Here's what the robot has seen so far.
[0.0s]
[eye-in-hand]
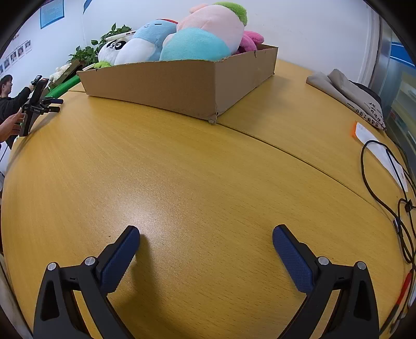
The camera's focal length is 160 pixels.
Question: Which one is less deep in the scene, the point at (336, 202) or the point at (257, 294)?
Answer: The point at (257, 294)

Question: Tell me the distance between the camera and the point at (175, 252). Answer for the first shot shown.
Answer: 4.2 in

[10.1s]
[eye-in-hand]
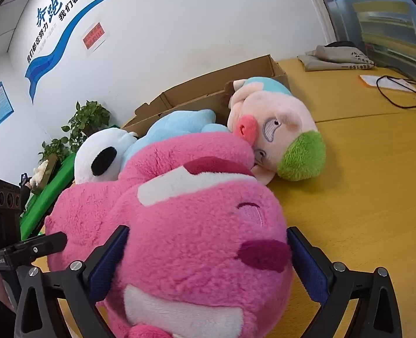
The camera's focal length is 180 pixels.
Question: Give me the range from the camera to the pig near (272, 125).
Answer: 6.6 in

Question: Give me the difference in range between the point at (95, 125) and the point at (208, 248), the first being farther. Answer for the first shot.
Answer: 4.1 in

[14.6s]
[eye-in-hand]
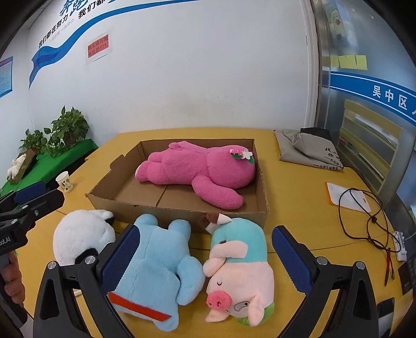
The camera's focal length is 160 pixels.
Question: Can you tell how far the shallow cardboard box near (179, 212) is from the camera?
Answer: 11.9 in

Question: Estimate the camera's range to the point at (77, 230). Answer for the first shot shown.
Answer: 4.4 in

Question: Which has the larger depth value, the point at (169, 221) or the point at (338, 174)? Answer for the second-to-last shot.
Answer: The point at (338, 174)

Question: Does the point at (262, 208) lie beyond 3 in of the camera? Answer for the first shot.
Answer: Yes

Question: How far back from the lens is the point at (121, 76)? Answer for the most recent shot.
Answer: 31.5 in

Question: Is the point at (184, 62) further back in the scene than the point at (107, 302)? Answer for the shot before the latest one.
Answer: Yes

